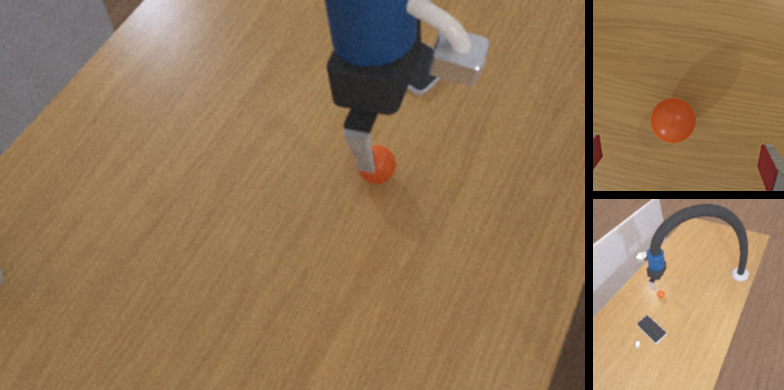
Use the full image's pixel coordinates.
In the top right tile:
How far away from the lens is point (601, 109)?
232 millimetres

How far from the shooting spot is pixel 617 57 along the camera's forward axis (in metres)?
0.22

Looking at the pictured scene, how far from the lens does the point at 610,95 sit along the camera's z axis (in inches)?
9.01

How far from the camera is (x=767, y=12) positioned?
0.20 m

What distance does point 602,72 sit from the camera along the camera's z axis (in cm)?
22.5

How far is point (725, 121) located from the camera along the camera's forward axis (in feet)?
0.74

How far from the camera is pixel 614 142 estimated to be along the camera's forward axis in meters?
0.24

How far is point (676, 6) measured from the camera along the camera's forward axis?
0.689 feet

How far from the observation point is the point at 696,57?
21.7 centimetres
